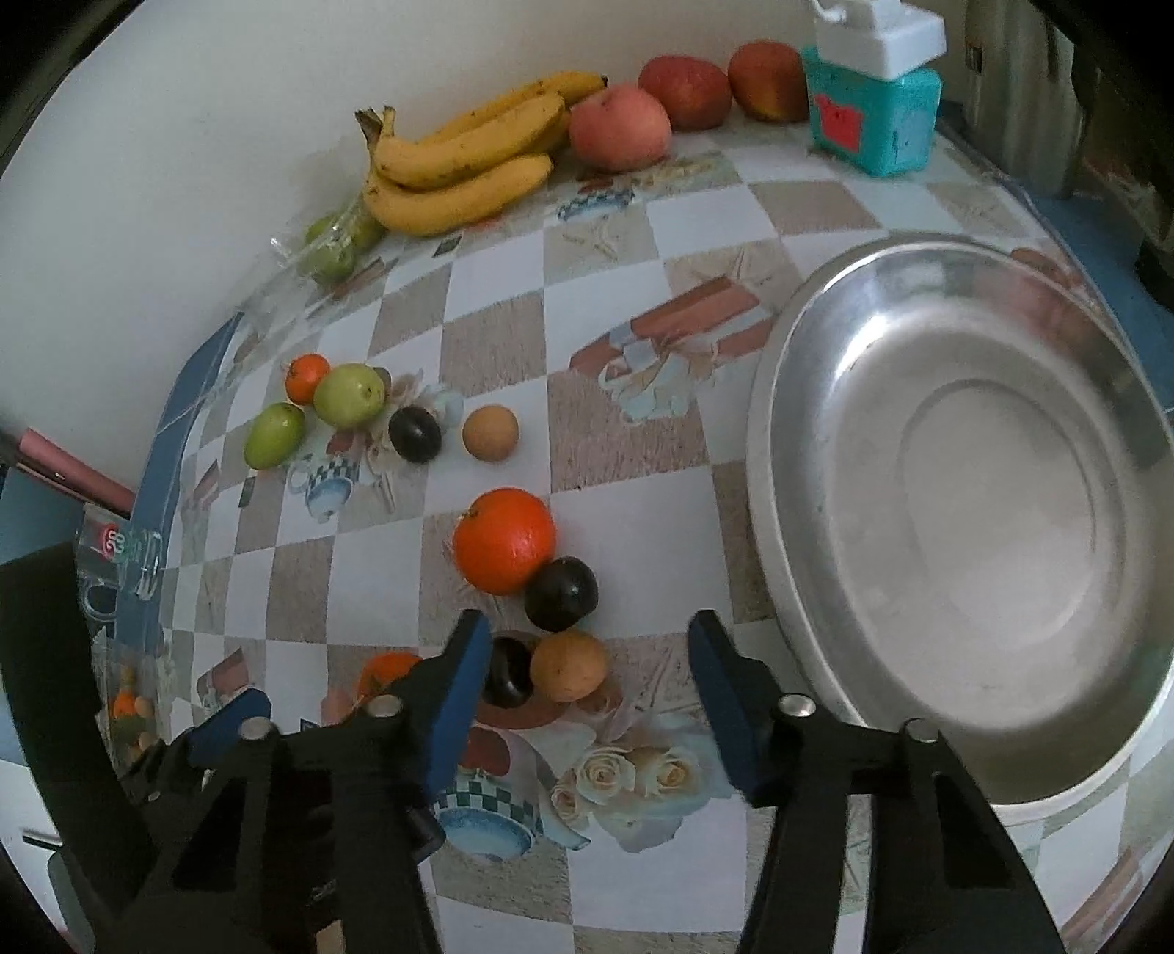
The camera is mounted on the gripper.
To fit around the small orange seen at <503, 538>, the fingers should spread 4 cm.
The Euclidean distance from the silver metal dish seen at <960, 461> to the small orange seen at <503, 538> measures 18 cm.
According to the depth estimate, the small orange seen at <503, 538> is 15 cm from the camera.
